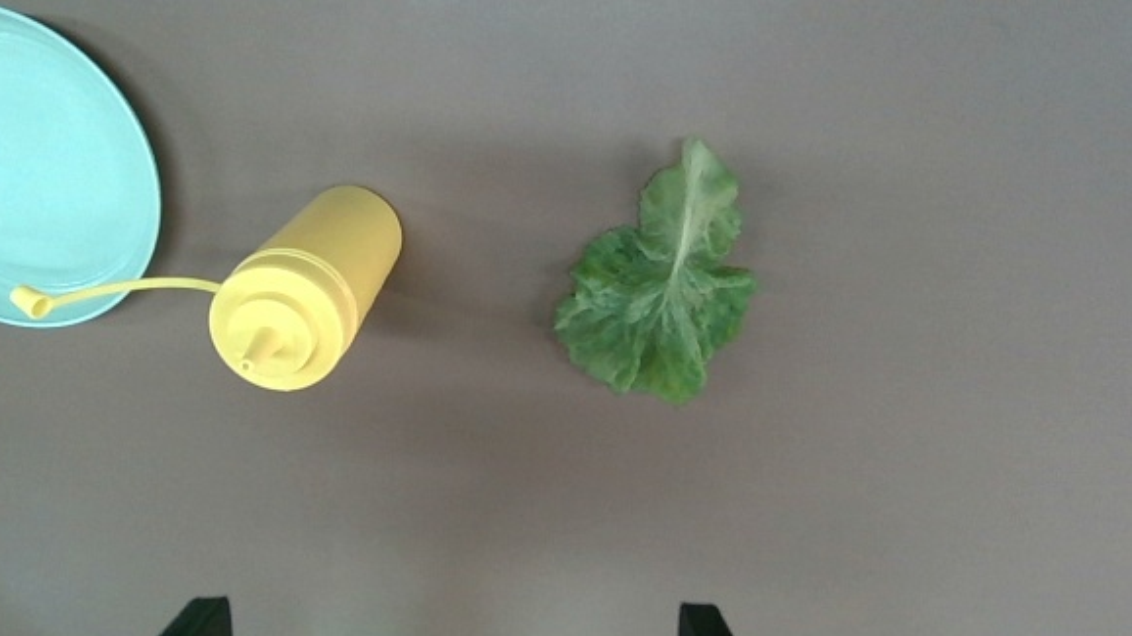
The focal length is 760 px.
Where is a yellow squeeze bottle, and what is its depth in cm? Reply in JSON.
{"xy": [286, 314], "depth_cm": 32.8}
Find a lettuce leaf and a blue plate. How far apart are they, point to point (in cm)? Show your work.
Lettuce leaf: pixel (657, 302), depth ≈ 48.0 cm
Blue plate: pixel (18, 161), depth ≈ 47.6 cm
Gap in the image plane ≈ 41.4 cm
Depth gap = 48.0 - 47.6 = 0.4 cm
Straight-line distance = sqrt(gap in the image plane^2 + depth gap^2) = sqrt(41.4^2 + 0.4^2) = 41.4 cm
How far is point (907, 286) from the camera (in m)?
0.483
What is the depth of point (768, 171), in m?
0.460
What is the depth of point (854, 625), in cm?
59.7
